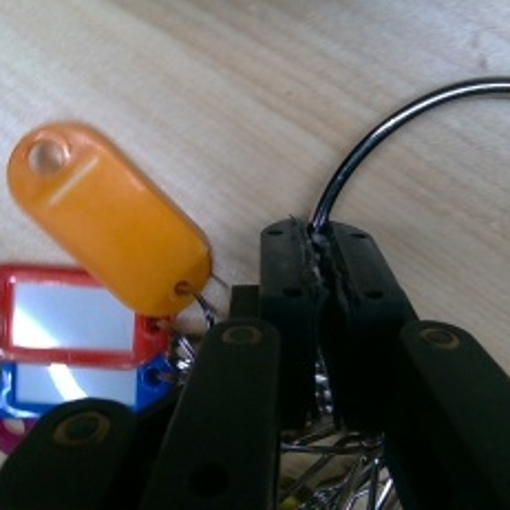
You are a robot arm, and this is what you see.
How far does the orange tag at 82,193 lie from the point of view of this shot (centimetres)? 9.9
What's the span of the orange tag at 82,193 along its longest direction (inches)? 1.9
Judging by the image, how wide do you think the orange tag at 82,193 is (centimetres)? 2.3
